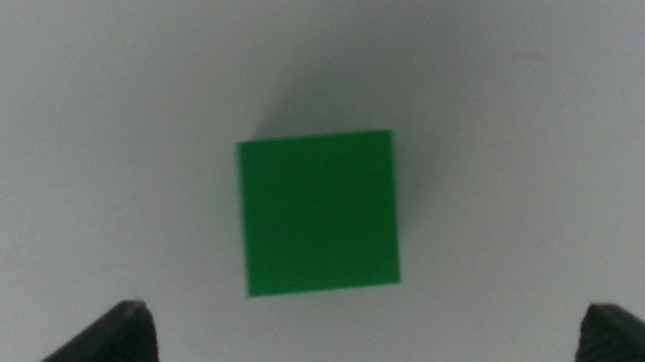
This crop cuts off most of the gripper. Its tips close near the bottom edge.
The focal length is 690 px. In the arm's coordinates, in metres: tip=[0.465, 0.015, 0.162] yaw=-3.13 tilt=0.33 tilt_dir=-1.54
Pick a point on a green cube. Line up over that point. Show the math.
Green cube: at (317, 177)
Spot straight below the gripper: (352, 261)
Gap right in the image ≈ -0.011 m
Gap up in the image ≈ 0.026 m
Image right, in the arm's axes = (cos(yaw), sin(yaw)) = (cos(-3.13), sin(-3.13)) = (-1.000, -0.012)
Image up, in the arm's axes = (-sin(yaw), cos(yaw)) = (0.012, -1.000)
Move = gap right * image right + gap up * image up = -0.011 * (-1.000, -0.012) + 0.026 * (0.012, -1.000) = (0.011, -0.026) m
Goal = tip + move = (0.465, 0.015) + (0.011, -0.026) = (0.476, -0.011) m
Distance to move = sqrt(0.011^2 + (-0.026)^2) = 0.028 m
Lined up to begin with (within 0.02 m)? 0.028 >= 0.02, so no
